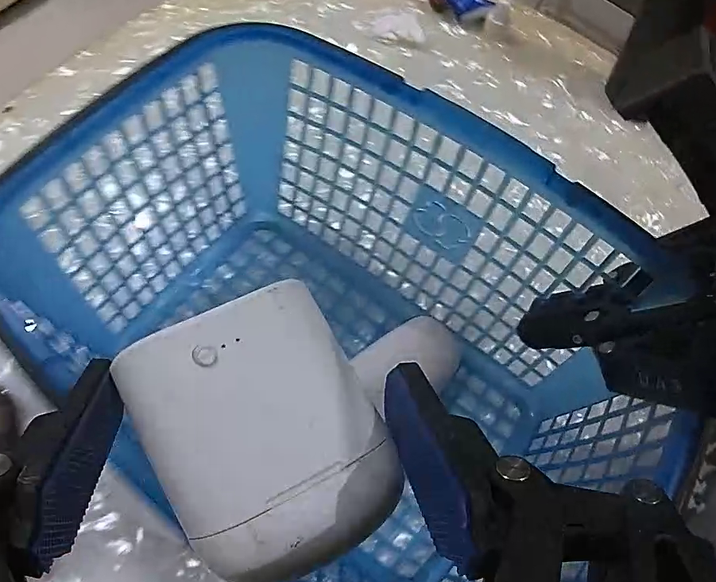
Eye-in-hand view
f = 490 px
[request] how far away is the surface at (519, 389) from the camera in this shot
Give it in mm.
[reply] 284
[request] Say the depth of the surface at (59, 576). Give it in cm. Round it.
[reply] 20
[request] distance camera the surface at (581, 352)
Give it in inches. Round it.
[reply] 9
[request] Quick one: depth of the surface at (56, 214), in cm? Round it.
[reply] 18
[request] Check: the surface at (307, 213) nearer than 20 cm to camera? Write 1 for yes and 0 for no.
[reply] 0
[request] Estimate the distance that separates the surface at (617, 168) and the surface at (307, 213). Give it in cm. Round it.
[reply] 30
